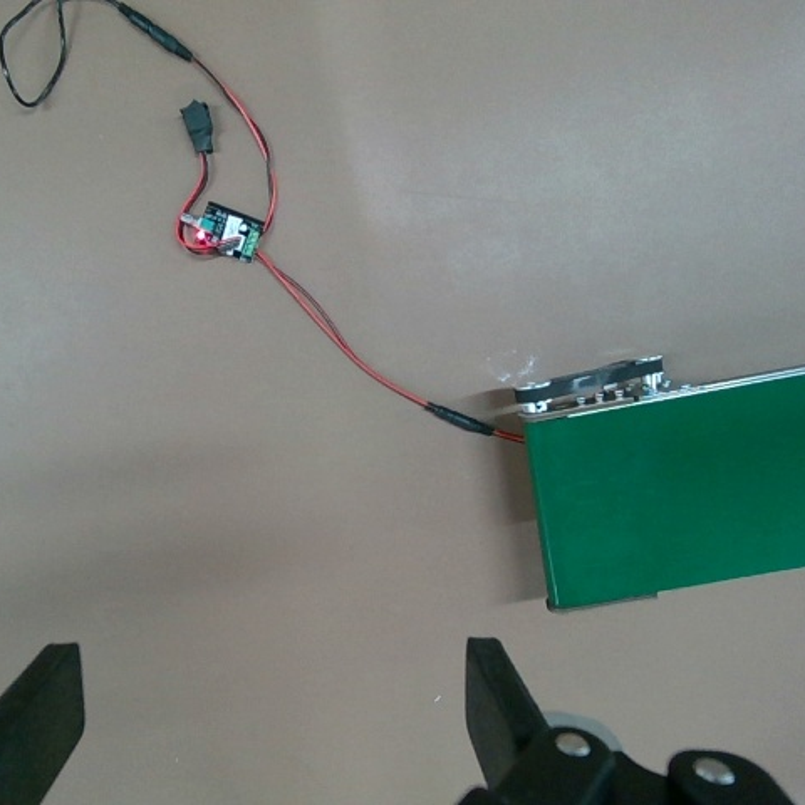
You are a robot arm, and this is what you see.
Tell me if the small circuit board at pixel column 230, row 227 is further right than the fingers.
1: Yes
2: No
2
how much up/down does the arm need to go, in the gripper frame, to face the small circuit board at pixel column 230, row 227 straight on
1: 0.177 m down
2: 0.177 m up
2
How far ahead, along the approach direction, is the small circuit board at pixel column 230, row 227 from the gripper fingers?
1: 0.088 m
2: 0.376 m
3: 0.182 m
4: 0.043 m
2
